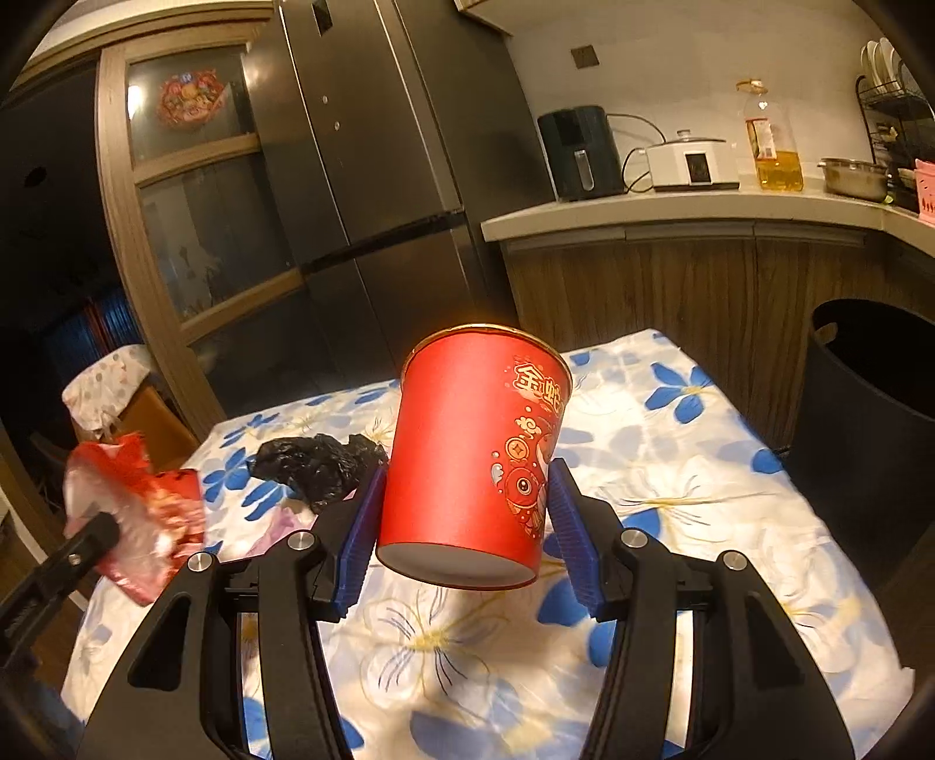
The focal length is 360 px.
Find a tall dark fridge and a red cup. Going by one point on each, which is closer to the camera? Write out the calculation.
Tall dark fridge: pixel (397, 130), depth ≈ 67.6 cm
Red cup: pixel (485, 391), depth ≈ 11.6 cm
Comparison: 11.6 < 67.6
Answer: red cup
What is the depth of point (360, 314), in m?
1.094
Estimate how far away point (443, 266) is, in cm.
83.0
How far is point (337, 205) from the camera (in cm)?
89.7
